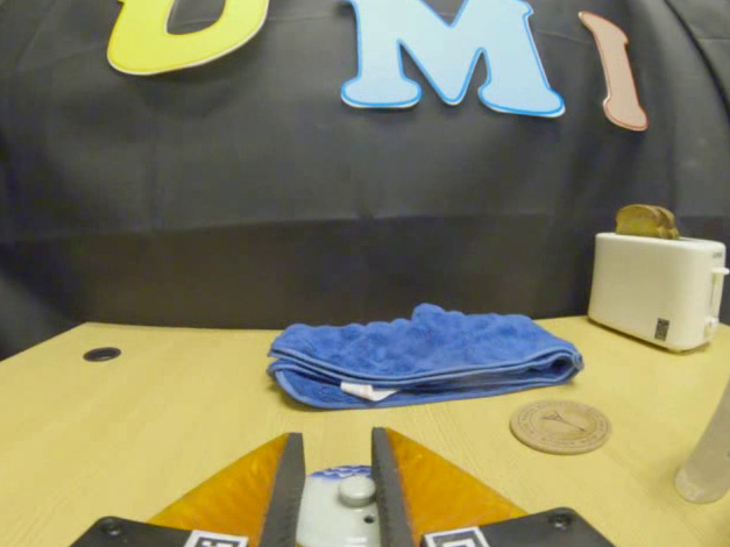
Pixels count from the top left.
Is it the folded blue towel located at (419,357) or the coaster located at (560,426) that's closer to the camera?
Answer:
the coaster
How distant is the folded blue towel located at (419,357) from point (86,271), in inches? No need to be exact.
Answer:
22 in
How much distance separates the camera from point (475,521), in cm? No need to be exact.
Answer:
7 cm
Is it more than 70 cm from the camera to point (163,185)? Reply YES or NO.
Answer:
NO
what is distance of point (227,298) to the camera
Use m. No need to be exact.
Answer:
0.55 m
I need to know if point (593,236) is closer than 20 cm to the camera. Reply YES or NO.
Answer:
NO
